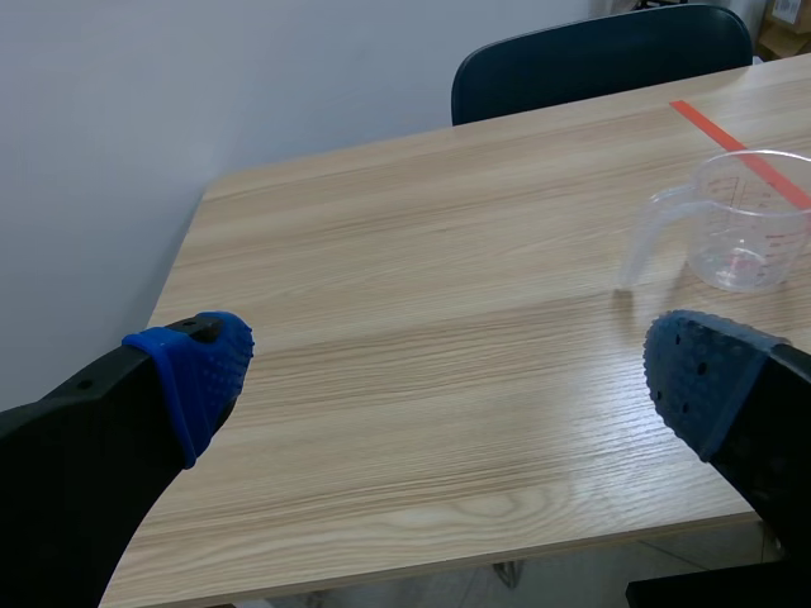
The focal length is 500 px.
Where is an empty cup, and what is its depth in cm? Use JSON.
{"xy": [743, 221], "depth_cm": 34.8}
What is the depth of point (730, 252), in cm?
37.7
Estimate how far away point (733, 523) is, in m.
0.29
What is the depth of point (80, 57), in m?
0.54
